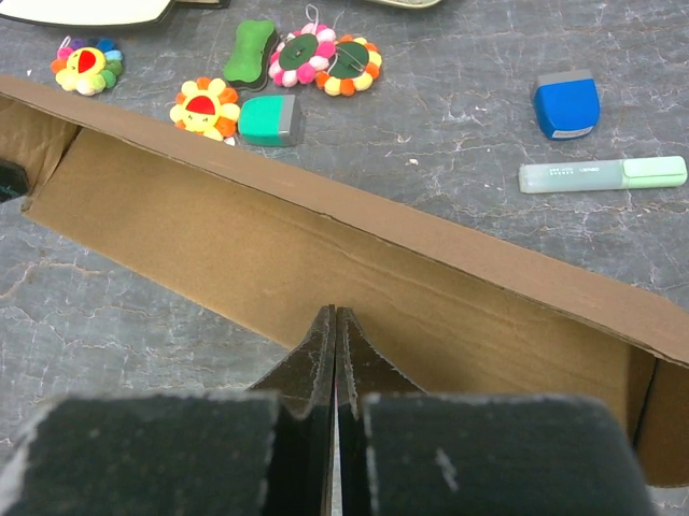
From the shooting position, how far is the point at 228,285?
16.3cm

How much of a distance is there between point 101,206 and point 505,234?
27.7 cm

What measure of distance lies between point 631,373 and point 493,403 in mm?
122

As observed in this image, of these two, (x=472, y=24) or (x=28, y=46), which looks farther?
(x=28, y=46)

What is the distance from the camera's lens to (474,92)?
372 millimetres

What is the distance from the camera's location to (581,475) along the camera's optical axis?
1.18 inches

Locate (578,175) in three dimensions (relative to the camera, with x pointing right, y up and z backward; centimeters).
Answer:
(18.1, 6.4, -32.1)

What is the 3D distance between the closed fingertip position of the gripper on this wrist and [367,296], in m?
0.013

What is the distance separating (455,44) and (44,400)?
484 millimetres

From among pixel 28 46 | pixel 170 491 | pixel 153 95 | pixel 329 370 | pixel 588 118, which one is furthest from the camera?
pixel 28 46

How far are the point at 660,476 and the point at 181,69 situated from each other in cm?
48.7

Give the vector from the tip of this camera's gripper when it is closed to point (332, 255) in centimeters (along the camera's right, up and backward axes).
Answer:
(-0.2, 2.2, -0.9)

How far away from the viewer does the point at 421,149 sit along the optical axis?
0.364 m

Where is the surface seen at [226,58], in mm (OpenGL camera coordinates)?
(-120, 207, -431)

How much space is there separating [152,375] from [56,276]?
14.3cm

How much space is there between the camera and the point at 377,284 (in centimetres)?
15.1

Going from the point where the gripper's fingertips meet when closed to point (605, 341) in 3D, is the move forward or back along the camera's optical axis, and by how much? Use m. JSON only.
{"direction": "back", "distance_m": 0.019}

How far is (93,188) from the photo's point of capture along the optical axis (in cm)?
18.8

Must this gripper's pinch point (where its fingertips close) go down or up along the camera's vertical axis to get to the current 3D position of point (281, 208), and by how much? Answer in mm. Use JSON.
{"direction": "up", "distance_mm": 41}

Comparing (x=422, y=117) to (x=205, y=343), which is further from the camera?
(x=422, y=117)

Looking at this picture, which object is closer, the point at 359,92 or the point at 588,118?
the point at 588,118

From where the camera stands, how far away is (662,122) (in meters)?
0.337

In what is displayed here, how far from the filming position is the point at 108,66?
44.1cm

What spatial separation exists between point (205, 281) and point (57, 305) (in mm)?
300

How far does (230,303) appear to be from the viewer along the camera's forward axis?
0.528 feet

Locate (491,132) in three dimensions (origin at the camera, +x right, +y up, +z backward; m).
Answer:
(0.127, 0.108, -0.358)

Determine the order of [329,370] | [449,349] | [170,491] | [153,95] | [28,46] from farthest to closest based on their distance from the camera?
[28,46]
[153,95]
[449,349]
[329,370]
[170,491]
